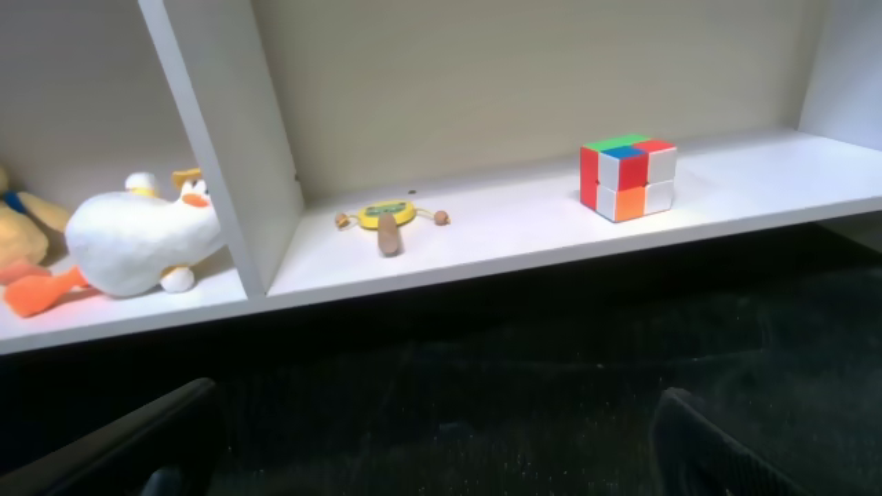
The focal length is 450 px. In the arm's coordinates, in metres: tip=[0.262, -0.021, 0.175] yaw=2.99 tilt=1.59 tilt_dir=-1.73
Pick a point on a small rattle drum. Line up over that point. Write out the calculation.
Small rattle drum: at (386, 219)
Spot straight below the gripper: below the image
Offset right in the image ≈ -0.058 m
Offset up in the image ≈ 0.263 m
Image right, in the arm's axes = (cos(yaw), sin(yaw)) = (cos(2.99), sin(2.99)) = (-0.989, 0.151)
Image up, in the arm's axes = (-sin(yaw), cos(yaw)) = (-0.151, -0.989)
Move = offset right × image right + offset up × image up = -0.058 × (-0.989, 0.151) + 0.263 × (-0.151, -0.989) = (0.018, -0.269) m
New position = tip + move = (0.262, -0.021) + (0.018, -0.269) = (0.280, -0.290) m
Distance to move = √(0.018² + (-0.269)²) = 0.270 m
Lined up already (within 0.02 m)? 0.270 ≥ 0.02, so no
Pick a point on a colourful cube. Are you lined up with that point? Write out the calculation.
Colourful cube: at (627, 175)
Spot straight below the gripper: below the image
Offset right in the image ≈ 0.126 m
Offset up in the image ≈ 0.242 m
Image right, in the arm's axes = (cos(yaw), sin(yaw)) = (cos(2.99), sin(2.99)) = (-0.989, 0.151)
Image up, in the arm's axes = (-sin(yaw), cos(yaw)) = (-0.151, -0.989)
Move = offset right × image right + offset up × image up = 0.126 × (-0.989, 0.151) + 0.242 × (-0.151, -0.989) = (-0.161, -0.220) m
New position = tip + move = (0.262, -0.021) + (-0.161, -0.220) = (0.101, -0.241) m
Distance to move = √((-0.161)² + (-0.220)²) = 0.273 m
Lined up (within 0.02 m)? 0.273 ≥ 0.02, so no
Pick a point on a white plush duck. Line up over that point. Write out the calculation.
White plush duck: at (135, 237)
Spot straight below the gripper: below the image
Offset right in the image ≈ -0.222 m
Offset up in the image ≈ 0.204 m
Image right, in the arm's axes = (cos(yaw), sin(yaw)) = (cos(2.99), sin(2.99)) = (-0.989, 0.151)
Image up, in the arm's axes = (-sin(yaw), cos(yaw)) = (-0.151, -0.989)
Move = offset right × image right + offset up × image up = -0.222 × (-0.989, 0.151) + 0.204 × (-0.151, -0.989) = (0.189, -0.235) m
New position = tip + move = (0.262, -0.021) + (0.189, -0.235) = (0.451, -0.256) m
Distance to move = √(0.189² + (-0.235)²) = 0.302 m
Lined up already (within 0.02 m)? 0.302 ≥ 0.02, so no
